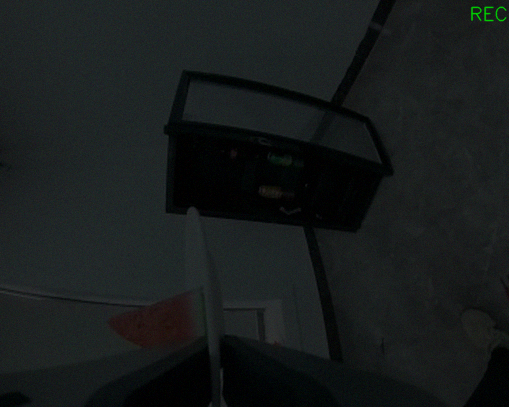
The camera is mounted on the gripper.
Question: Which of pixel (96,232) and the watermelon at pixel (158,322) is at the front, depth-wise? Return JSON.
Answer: {"value": "watermelon at pixel (158,322)"}

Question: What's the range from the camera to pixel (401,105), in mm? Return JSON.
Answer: {"value_mm": 964}

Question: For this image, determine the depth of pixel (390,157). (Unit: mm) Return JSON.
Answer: {"value_mm": 1037}

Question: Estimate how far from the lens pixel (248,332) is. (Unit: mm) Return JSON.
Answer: {"value_mm": 1171}

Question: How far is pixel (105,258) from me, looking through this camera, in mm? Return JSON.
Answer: {"value_mm": 1011}

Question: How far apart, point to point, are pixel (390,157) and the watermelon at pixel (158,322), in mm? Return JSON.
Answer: {"value_mm": 1248}

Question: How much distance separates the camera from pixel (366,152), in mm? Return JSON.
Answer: {"value_mm": 1018}

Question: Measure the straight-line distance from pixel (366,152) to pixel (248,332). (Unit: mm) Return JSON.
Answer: {"value_mm": 1224}

